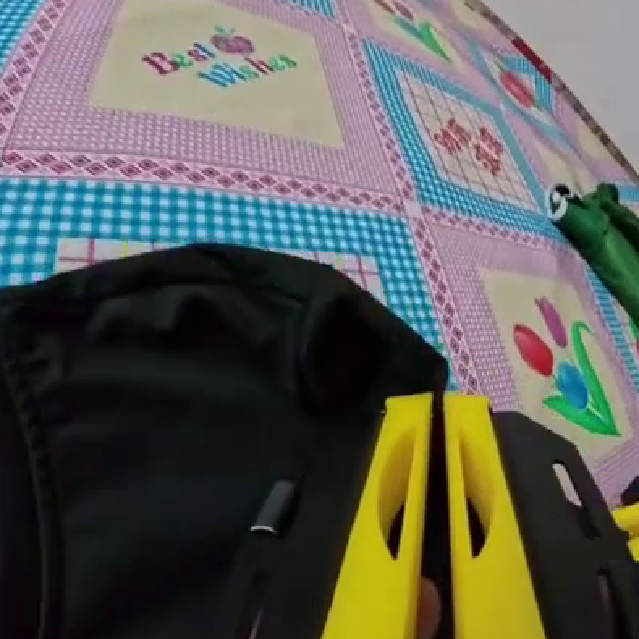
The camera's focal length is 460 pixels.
Query: Assess if point <358, 96> is at a larger distance from the camera than point <612, 52>. Yes or no?
Result: no
Query: Assess if point <458, 288> is at a larger distance from the camera than point <505, 261>. Yes or no?
Result: no
Query: Assess if point <49, 371> is at a larger distance from the camera than point <562, 594>. Yes or no?
Result: yes
Query: In this picture, how far from the camera is point <390, 217>? Roughly is fine.
Result: Maybe 0.33 m.
Query: Measure the straight-line distance from point <49, 371> to point <458, 288>. Roughly is fine.
Result: Roughly 0.26 m in a straight line.
Query: How long would a straight line from point <505, 261> to point <358, 96> be? Roughly is fine.
Result: My estimate is 0.20 m.
Query: Next, the distance between point <390, 217> and point <612, 52>. Roughly is fine.
Result: Roughly 0.83 m.
